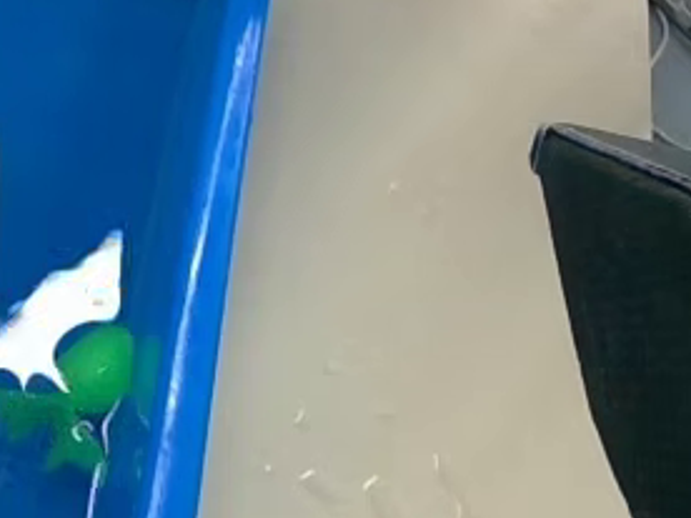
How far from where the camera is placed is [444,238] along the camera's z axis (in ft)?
1.04

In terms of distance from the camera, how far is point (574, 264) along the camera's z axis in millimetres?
98

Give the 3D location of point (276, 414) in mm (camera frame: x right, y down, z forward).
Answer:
(-19, 42, 273)

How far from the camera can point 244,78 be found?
0.22 metres

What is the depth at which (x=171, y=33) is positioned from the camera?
301mm

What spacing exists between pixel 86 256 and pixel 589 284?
0.616ft

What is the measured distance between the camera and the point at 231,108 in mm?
217

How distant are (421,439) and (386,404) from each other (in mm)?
13

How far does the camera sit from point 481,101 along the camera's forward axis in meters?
0.35

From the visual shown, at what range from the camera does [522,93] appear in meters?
0.36

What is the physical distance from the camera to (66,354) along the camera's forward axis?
9.43 inches

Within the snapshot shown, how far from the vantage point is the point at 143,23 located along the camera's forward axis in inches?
11.81

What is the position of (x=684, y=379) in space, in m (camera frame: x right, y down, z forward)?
(0.025, 0.009, 0.078)

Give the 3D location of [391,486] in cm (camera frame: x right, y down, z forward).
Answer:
(1.1, 6.1, 27.4)

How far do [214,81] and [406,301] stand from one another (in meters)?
0.11

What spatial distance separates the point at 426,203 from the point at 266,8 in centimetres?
10.7
